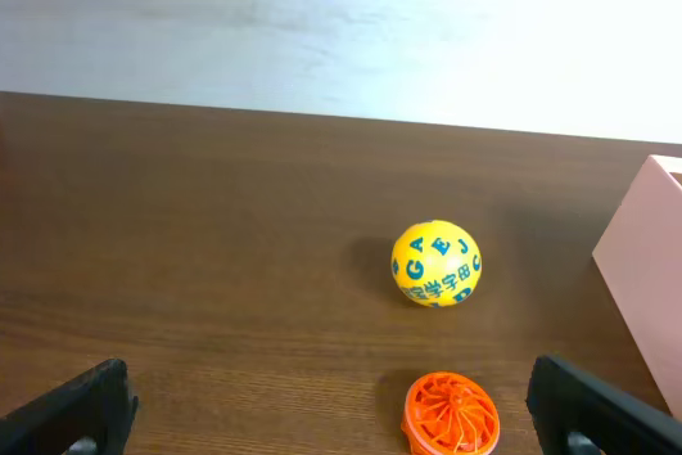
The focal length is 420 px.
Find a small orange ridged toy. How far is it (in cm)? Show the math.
Position in the image: (450, 417)
Endpoints: (403, 417), (497, 417)
Span in pixels = 497 - 403 = 94 px
Real span ≈ 5.3 cm
Distance from the camera = focal length × real span / span in pixels = 420 × 5.3 / 94 = 23.7 cm
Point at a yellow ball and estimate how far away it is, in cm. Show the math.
Position in the image: (434, 256)
Endpoints: (392, 263), (480, 263)
Span in pixels = 480 - 392 = 88 px
Real span ≈ 6.2 cm
Distance from the camera = focal length × real span / span in pixels = 420 × 6.2 / 88 = 29.6 cm
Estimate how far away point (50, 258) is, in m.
0.346
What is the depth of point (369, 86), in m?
0.582
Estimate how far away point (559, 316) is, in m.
0.325
